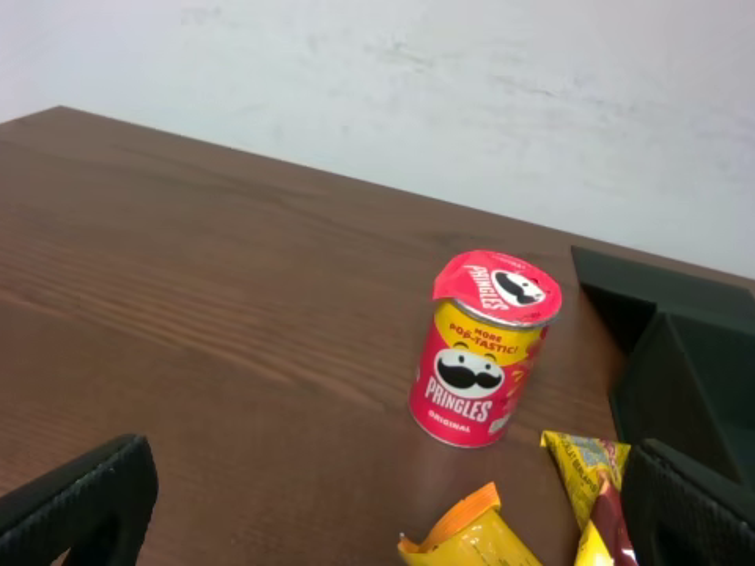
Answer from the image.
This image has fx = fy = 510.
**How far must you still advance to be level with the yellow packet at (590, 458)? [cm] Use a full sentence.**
The along-axis distance from the fingertips to the yellow packet at (590, 458) works out to 14.2 centimetres.

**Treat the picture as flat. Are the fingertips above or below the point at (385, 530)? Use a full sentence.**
The fingertips appear above the point at (385, 530) in the picture.

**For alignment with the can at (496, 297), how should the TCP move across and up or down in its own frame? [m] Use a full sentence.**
Aligning the claw with the can at (496, 297) in the gripper frame takes 0.059 metres right and 0.055 metres down.

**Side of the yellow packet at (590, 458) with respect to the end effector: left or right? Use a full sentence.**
With the gripper as reference, the yellow packet at (590, 458) sits to the right.

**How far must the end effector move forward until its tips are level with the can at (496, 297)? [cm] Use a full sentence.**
The axial distance from the jaws to the can at (496, 297) is 17.2 centimetres.

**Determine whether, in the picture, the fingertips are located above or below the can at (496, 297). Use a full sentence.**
In the picture, the fingertips are below the can at (496, 297).

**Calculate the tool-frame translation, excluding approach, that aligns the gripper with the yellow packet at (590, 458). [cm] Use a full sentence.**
The in-plane displacement from the gripper axis to the yellow packet at (590, 458) amounts to 11.5 centimetres right and 14.0 centimetres down.

